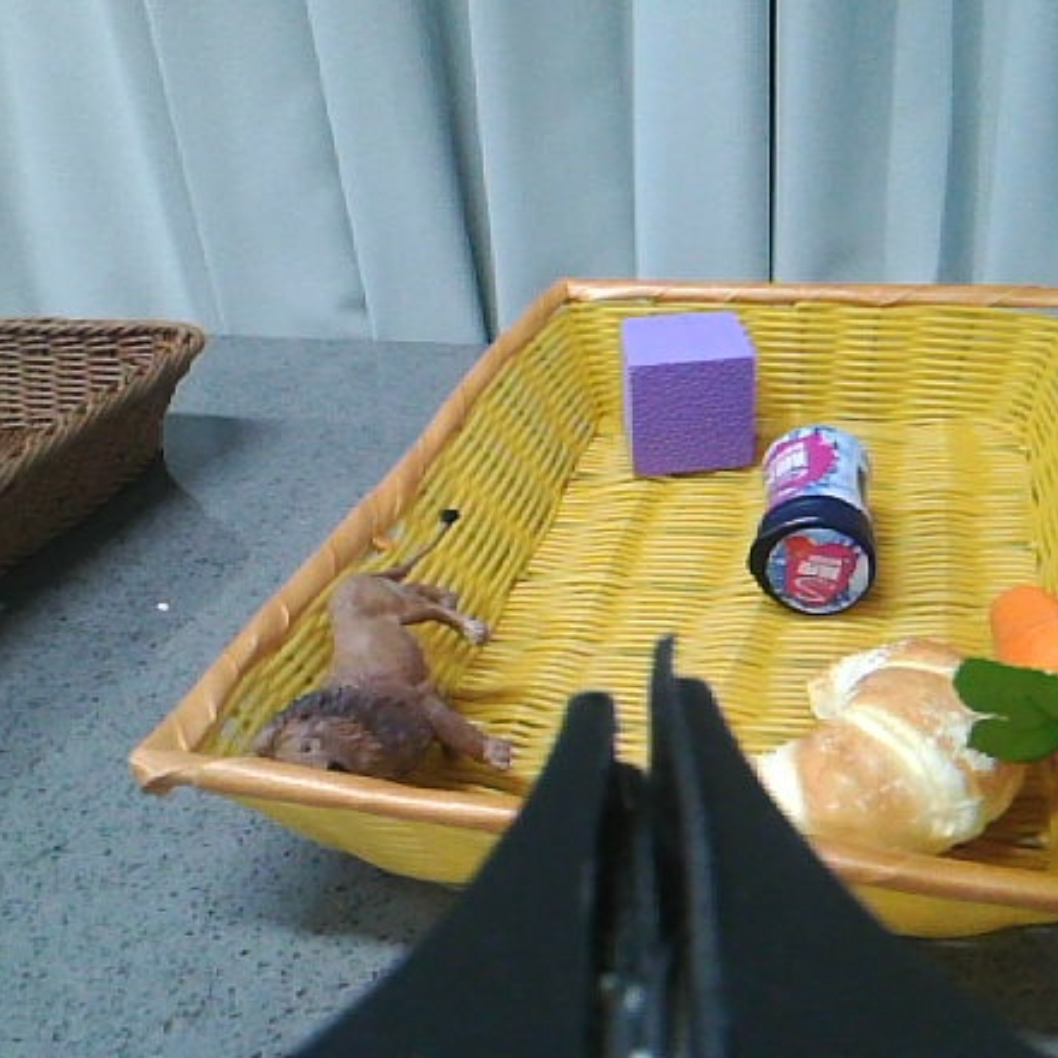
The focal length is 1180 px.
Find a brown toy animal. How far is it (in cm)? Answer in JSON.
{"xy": [373, 720], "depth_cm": 35.6}
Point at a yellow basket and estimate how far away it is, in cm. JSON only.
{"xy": [994, 407], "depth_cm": 60.9}
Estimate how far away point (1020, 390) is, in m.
0.600
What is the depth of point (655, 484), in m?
0.576
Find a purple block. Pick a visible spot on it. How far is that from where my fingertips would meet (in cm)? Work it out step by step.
Where the fingertips would meet: at (650, 778), depth ≈ 11.7 cm
Purple block: at (688, 361), depth ≈ 54.8 cm
Ahead = object depth - fingertip depth = 54.8 - 11.7 = 43.1 cm
Right of the fingertips ≈ 2.9 cm
Down from the fingertips ≈ -7.4 cm
Distance = √(ahead² + right² + down²) = √(43.1² + 2.9² + (-7.4)²) = 43.8 cm
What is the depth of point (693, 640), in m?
0.468
